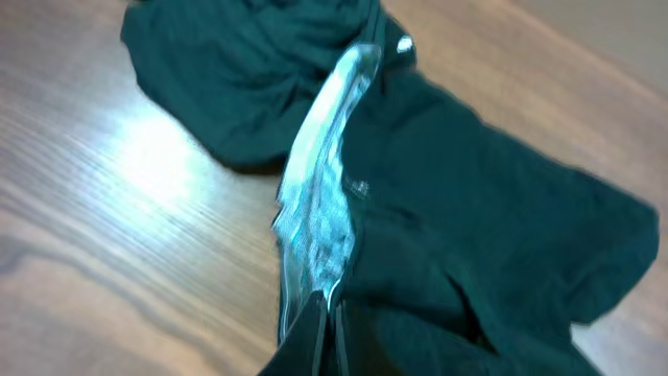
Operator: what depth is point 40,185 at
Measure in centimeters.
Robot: 32.8
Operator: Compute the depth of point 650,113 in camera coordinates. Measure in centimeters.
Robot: 54.0
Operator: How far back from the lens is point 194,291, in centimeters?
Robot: 33.5
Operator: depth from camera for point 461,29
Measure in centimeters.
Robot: 49.7
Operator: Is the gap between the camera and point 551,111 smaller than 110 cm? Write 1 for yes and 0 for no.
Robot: 1
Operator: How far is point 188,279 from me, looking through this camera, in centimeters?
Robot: 33.7
